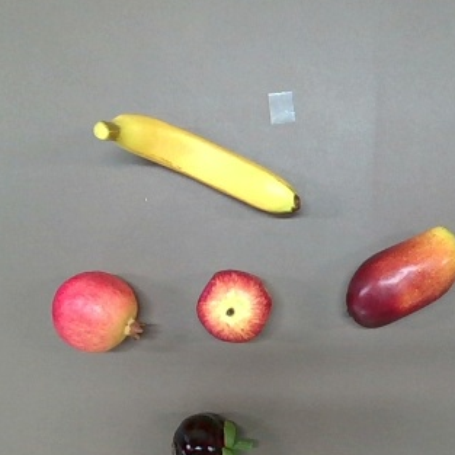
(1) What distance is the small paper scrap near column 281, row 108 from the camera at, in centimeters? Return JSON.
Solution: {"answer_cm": 55.2}
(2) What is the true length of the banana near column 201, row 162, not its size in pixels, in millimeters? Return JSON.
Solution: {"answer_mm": 185}
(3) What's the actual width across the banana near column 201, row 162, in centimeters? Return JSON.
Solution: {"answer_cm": 3.8}
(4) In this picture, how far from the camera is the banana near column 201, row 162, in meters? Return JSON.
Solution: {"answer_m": 0.520}
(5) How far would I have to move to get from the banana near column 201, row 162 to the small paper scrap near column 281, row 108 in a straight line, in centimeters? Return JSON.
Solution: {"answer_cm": 9.9}
